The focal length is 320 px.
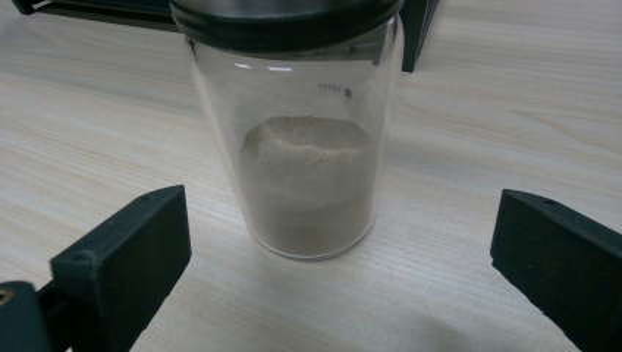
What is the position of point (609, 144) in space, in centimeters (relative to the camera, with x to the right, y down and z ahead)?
(16.2, -1.7, 17.2)

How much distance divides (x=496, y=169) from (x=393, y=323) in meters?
0.099

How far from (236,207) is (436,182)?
100mm

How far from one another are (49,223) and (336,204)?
0.473ft

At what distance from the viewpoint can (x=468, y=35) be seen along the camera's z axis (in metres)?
0.266

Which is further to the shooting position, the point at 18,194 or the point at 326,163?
the point at 18,194

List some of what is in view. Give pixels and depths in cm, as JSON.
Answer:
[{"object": "dark screw lid", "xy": [283, 18], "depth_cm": 6.1}]

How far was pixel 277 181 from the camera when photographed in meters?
0.098

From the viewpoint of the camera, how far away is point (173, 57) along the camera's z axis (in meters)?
0.264

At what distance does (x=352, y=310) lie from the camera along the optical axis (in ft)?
0.394

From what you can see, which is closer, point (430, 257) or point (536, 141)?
point (430, 257)

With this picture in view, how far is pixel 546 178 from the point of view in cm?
15.8

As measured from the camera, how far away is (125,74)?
249 millimetres

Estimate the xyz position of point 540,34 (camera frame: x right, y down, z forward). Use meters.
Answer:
(0.190, -0.117, 0.261)

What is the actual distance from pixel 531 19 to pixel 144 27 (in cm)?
35.8

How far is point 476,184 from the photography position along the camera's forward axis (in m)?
0.158

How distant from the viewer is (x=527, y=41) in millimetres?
255

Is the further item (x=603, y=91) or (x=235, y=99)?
(x=603, y=91)
